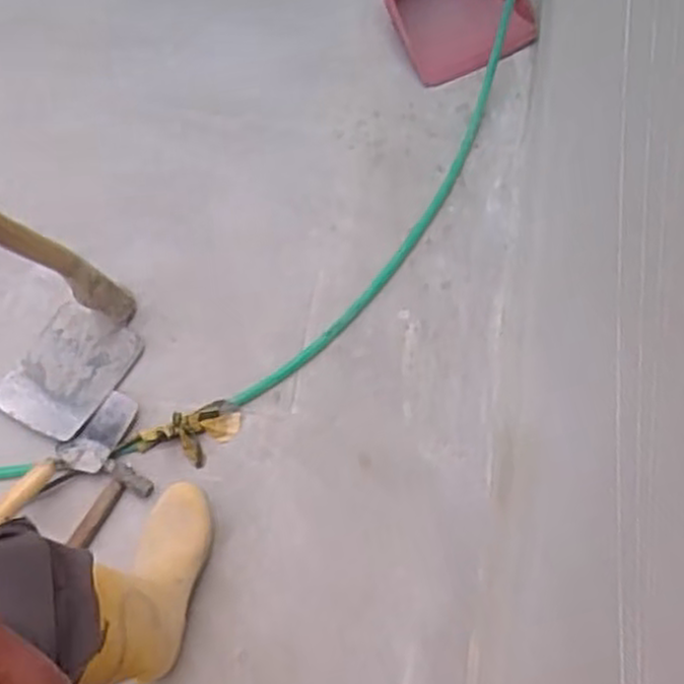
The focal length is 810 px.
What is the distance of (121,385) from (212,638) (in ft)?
1.393

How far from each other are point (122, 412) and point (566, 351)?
710mm

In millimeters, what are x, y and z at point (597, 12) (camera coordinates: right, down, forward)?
(477, -616, 1549)

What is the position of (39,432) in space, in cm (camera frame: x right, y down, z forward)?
(-47.7, 14.3, 126.1)

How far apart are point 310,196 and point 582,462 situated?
0.673 metres

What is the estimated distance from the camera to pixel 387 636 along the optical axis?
1.160m

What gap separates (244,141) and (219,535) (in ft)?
2.474

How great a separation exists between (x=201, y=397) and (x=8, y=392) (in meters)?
0.312

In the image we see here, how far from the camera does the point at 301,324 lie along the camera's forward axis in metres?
1.357

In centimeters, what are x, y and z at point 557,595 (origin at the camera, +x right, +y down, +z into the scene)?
(30.1, 35.4, 113.5)

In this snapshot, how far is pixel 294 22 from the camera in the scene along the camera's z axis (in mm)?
1630

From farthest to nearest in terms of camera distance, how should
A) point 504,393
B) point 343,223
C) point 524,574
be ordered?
1. point 343,223
2. point 504,393
3. point 524,574

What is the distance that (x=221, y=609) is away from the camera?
1177mm

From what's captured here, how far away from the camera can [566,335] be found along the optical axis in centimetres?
130.1

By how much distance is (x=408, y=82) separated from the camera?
1581 millimetres

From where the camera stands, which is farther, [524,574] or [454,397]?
[454,397]

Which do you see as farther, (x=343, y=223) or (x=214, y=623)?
(x=343, y=223)

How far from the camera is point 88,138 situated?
1.612 metres

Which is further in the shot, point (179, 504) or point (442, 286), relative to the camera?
point (442, 286)

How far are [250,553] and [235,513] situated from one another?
0.065 meters

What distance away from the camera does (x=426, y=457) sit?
126.5cm

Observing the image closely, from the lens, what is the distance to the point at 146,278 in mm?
1403

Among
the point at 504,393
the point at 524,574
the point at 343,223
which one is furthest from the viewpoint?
the point at 343,223
